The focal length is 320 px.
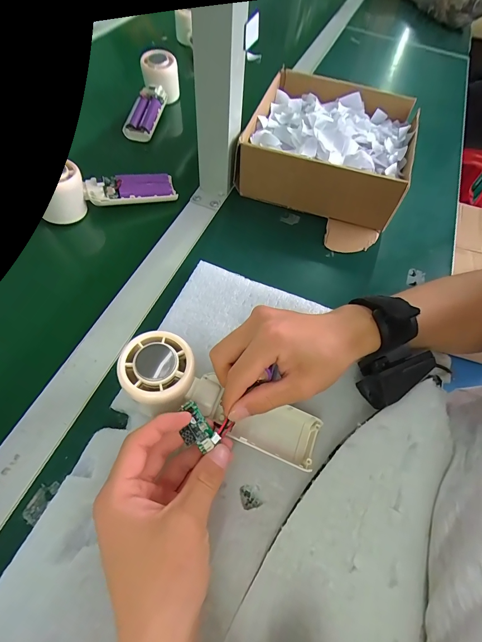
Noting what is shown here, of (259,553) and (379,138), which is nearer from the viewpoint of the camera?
(259,553)

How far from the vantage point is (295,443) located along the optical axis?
26.3cm

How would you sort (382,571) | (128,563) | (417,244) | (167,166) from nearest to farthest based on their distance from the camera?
(128,563) < (382,571) < (417,244) < (167,166)

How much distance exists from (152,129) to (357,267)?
36.3 centimetres

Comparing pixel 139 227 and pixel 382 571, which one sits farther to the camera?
pixel 139 227

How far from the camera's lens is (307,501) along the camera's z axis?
0.233m

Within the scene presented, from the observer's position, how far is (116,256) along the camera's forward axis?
18.56 inches

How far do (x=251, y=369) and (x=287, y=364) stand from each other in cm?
2.6

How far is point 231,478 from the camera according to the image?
0.834 ft

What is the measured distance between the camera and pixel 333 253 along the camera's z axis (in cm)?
39.1

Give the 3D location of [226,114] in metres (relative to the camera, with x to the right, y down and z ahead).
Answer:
(-0.015, -0.221, 0.343)

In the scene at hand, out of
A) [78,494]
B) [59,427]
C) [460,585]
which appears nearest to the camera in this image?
[460,585]

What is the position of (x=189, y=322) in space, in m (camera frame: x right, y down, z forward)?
(-0.051, 0.002, 0.318)

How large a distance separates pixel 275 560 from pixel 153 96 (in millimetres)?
607

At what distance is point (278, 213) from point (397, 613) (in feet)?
1.311

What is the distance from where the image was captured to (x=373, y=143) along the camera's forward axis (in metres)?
0.420

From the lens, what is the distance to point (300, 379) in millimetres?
228

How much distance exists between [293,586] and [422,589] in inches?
3.53

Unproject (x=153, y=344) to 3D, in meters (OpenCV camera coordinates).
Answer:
(-0.067, 0.018, 0.246)

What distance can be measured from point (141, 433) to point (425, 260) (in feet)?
1.233

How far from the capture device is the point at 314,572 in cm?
21.6

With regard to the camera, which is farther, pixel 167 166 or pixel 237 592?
pixel 167 166

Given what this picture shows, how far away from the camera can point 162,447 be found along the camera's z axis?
22.6cm
